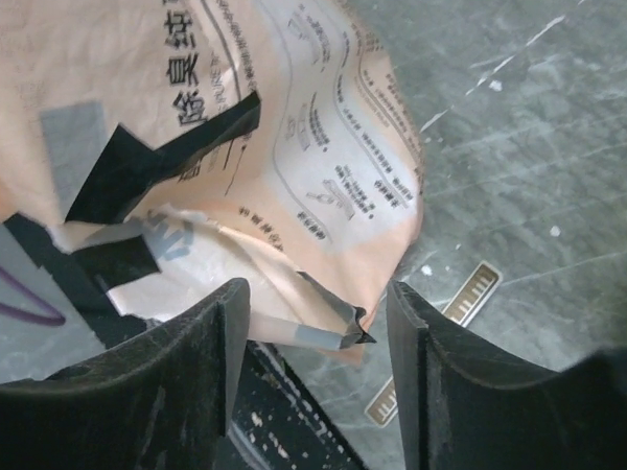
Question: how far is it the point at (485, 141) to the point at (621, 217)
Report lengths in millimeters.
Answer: 108

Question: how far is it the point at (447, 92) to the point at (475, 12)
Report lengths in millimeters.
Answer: 59

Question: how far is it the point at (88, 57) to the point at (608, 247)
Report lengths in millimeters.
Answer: 330

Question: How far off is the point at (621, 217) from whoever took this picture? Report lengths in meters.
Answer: 0.305

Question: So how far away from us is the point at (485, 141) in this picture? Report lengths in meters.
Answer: 0.321

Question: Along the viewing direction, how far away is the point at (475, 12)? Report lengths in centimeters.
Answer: 31.6

